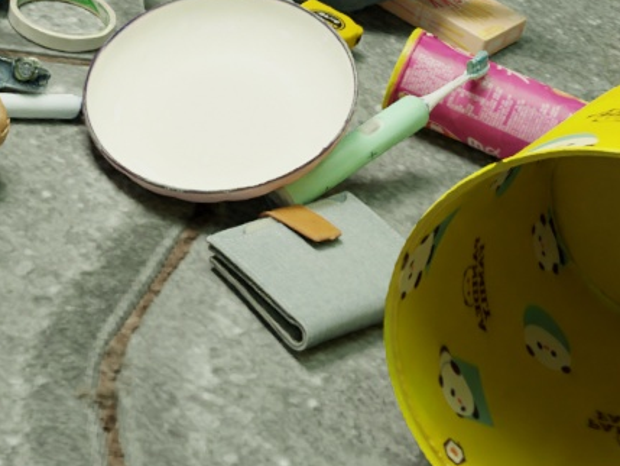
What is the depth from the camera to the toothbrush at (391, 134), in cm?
94.9
